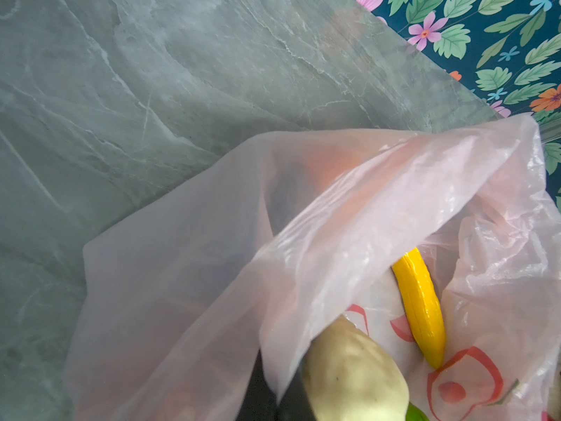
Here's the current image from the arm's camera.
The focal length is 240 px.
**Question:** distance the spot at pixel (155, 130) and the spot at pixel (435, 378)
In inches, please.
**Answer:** 12.2 inches

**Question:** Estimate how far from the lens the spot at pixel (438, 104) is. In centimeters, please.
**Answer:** 38.5 centimeters

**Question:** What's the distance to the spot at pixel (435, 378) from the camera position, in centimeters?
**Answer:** 21.9 centimeters

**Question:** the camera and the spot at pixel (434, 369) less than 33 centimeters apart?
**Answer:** yes

